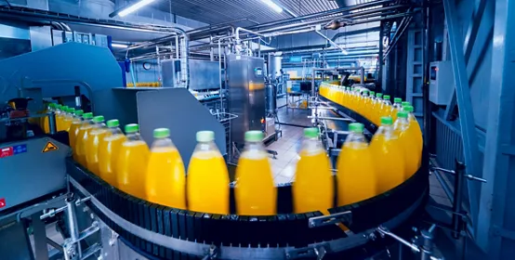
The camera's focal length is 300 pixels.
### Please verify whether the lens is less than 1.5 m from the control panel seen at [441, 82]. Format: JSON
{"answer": false}

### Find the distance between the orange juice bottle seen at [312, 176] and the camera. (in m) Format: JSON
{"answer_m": 1.02}

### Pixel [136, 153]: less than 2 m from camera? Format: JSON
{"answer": true}

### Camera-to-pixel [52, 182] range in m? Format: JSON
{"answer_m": 1.43}

